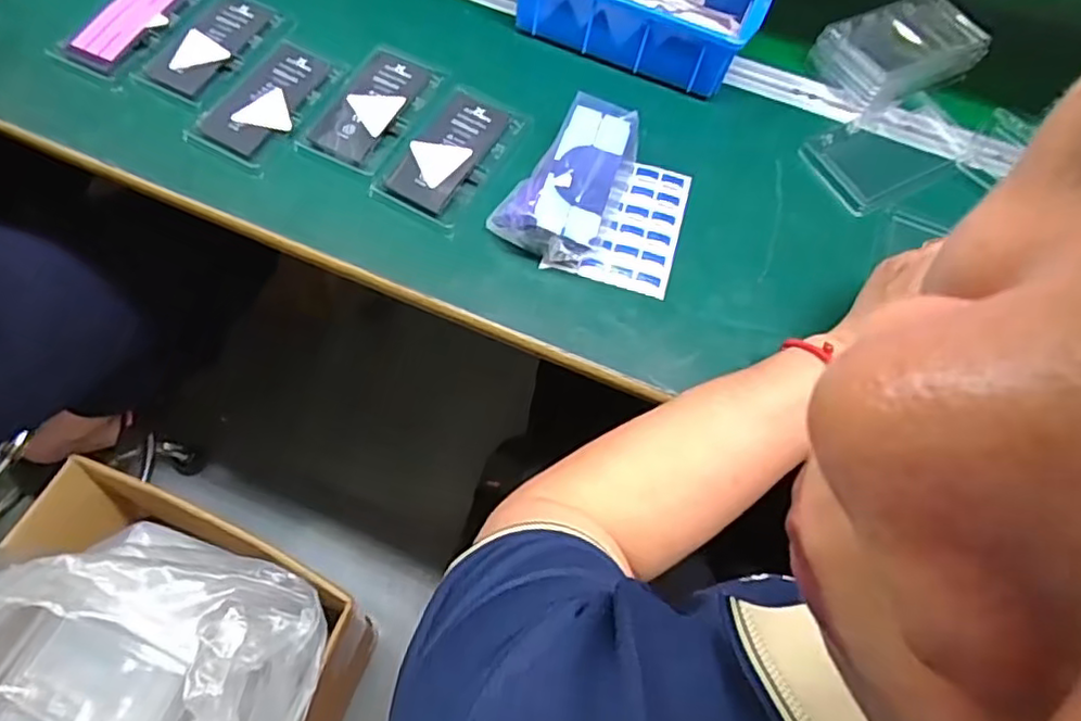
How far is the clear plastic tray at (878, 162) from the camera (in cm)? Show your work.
Opposite edges: (825, 183), (951, 120)
Physical size: about 11.3 cm
Size in pixels = sqrt((951 - 825)^2 + (183 - 120)^2) = 141 px
Focal length: about 680 px
Distance from the camera = focal length * physical size / size in pixels = 680 * 11.3 / 141 = 54.5 cm
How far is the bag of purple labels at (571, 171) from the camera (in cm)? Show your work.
Opposite edges: (631, 111), (528, 253)
Physical size: about 13.0 cm
Size in pixels = sqrt((631 - 528)^2 + (253 - 111)^2) = 175 px
Distance from the camera = focal length * physical size / size in pixels = 680 * 13.0 / 175 = 50.5 cm
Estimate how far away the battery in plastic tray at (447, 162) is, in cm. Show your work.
Opposite edges: (486, 102), (405, 203)
Physical size: about 10.0 cm
Size in pixels = sqrt((486 - 405)^2 + (203 - 102)^2) = 129 px
Distance from the camera = focal length * physical size / size in pixels = 680 * 10.0 / 129 = 52.7 cm
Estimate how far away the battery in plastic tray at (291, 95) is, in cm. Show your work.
Opposite edges: (221, 148), (318, 57)
Physical size: about 10.9 cm
Size in pixels = sqrt((318 - 221)^2 + (148 - 57)^2) = 133 px
Distance from the camera = focal length * physical size / size in pixels = 680 * 10.9 / 133 = 55.7 cm
